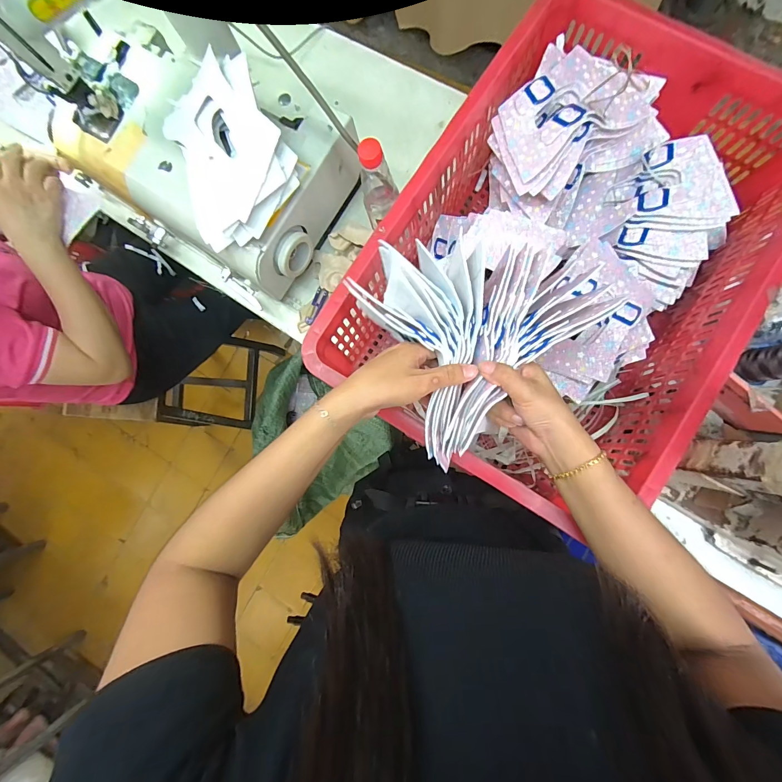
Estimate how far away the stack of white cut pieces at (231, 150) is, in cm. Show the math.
Edge pixels: (201, 61), (263, 233)
Actual span ≈ 24.5 cm
Span in the image = sqrt((263 - 201)^2 + (233 - 61)^2) = 183 px
Focal length ≈ 350 px
Distance = focal length * actual span / span in the image = 350 * 24.5 / 183 = 46.9 cm
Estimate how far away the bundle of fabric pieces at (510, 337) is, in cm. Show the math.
Edge pixels: (443, 469), (626, 297)
Actual span ≈ 23.6 cm
Span in the image = sqrt((626 - 443)^2 + (469 - 297)^2) = 251 px
Distance = focal length * actual span / span in the image = 350 * 23.6 / 251 = 32.9 cm
